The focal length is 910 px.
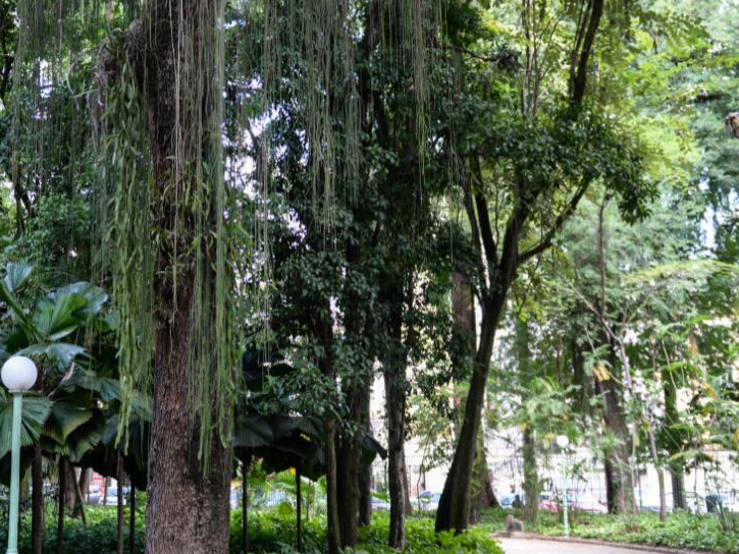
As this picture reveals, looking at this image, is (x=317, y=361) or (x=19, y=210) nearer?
(x=317, y=361)

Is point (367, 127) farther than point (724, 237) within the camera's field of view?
No

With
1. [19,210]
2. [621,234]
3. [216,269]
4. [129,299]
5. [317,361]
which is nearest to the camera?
[216,269]

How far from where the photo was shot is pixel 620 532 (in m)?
19.7

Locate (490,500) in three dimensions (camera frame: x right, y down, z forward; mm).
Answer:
(3435, 6402, 26355)

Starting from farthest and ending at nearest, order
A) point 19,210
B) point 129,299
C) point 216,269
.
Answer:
point 19,210 → point 129,299 → point 216,269

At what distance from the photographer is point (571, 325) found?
73.1 feet

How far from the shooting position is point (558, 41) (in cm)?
1361

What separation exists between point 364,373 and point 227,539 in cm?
314

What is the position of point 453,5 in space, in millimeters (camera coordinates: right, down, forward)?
(1024, -3374, 11427)

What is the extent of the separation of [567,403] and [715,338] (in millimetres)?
4175

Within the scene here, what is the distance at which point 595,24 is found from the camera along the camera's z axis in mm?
12299

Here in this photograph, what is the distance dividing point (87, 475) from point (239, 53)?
50.2 ft

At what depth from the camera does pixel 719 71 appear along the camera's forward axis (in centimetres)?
2251

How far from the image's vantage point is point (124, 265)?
5010mm

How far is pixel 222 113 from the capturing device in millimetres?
4131

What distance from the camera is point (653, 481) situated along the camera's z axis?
1159 inches

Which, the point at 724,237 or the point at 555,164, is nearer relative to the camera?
the point at 555,164

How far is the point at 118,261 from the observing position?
501 cm

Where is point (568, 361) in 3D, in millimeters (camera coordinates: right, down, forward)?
(5034, 2148, 23710)

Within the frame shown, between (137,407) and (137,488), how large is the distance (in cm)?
376

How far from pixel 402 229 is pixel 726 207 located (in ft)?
52.4

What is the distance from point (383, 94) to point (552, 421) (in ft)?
42.1
